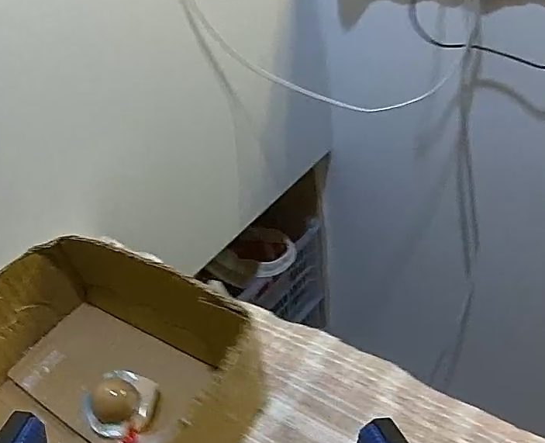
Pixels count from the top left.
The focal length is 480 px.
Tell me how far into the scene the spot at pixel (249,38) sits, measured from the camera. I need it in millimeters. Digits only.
496
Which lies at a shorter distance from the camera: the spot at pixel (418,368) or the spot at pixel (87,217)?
spot at pixel (87,217)
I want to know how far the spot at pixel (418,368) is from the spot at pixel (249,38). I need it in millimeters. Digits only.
643
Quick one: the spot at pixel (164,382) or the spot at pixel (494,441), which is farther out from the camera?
spot at pixel (164,382)
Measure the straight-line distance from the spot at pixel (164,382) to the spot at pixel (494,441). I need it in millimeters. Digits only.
185
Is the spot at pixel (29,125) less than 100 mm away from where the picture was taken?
no
